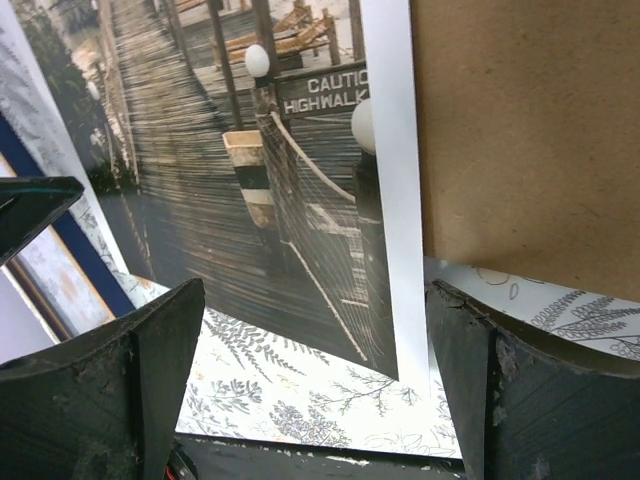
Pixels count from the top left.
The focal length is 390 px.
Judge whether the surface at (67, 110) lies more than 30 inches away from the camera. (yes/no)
no
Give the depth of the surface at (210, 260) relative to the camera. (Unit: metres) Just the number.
0.25
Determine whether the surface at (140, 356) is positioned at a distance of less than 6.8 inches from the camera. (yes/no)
yes
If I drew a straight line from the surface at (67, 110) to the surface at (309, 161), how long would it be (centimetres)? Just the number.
22
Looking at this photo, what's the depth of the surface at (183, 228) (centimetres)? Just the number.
25
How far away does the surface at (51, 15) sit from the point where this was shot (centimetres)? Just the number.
23
